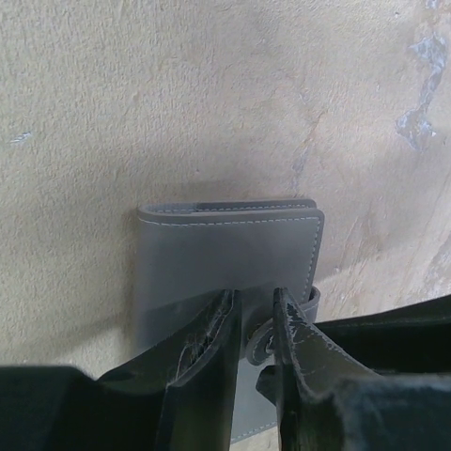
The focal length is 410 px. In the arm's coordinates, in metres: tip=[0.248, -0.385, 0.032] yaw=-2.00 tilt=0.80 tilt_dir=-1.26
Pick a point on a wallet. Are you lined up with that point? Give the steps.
Wallet: pixel (216, 246)
Where the gripper would land if lowered straight down: (244, 290)
Error right in the picture ≈ -0.010 m
Error up in the picture ≈ 0.020 m
Picture right, in the arm's axes = (cos(yaw), sin(yaw)) = (cos(-2.00), sin(-2.00)) = (-0.416, -0.909)
Picture up, in the arm's axes = (-sin(yaw), cos(yaw)) = (0.909, -0.416)
Move = error right * picture right + error up * picture up = -0.010 * (-0.416, -0.909) + 0.020 * (0.909, -0.416) = (0.022, 0.001) m
Goal = tip + move = (0.248, -0.385) + (0.022, 0.001) = (0.270, -0.384) m
Length of the move = sqrt(0.022^2 + 0.001^2) = 0.022 m
Lined up (within 0.02 m)? 0.022 >= 0.02, so no
